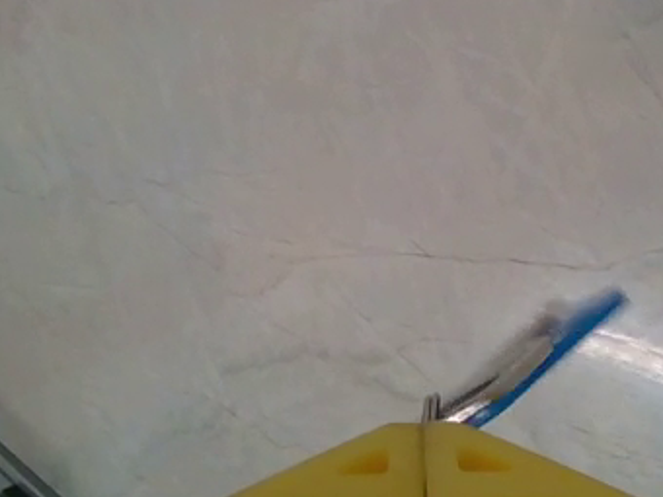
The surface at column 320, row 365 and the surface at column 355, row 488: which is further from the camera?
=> The surface at column 320, row 365 is further.
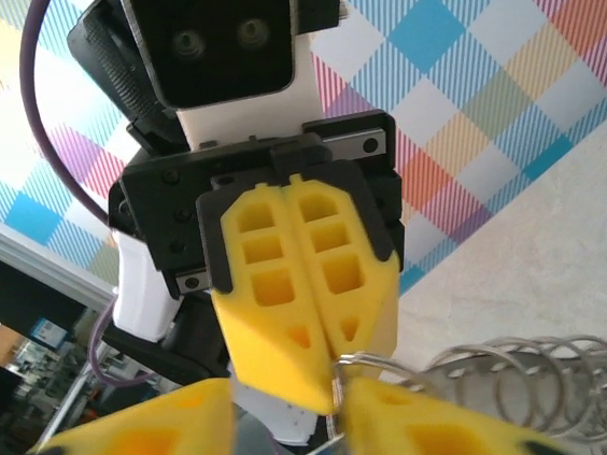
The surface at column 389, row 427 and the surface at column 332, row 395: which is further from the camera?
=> The surface at column 332, row 395 is further.
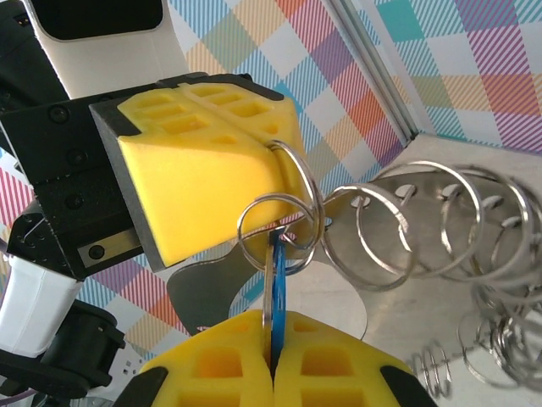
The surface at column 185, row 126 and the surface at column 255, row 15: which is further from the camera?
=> The surface at column 255, row 15 is further.
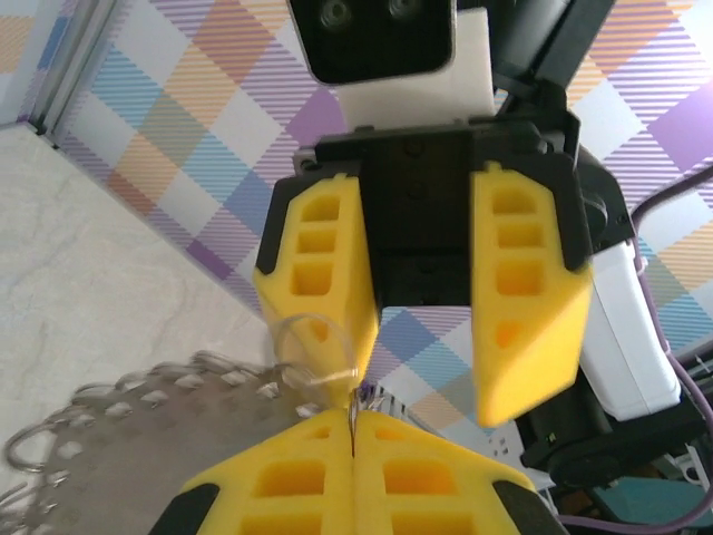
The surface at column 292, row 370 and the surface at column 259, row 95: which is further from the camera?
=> The surface at column 259, row 95 is further.
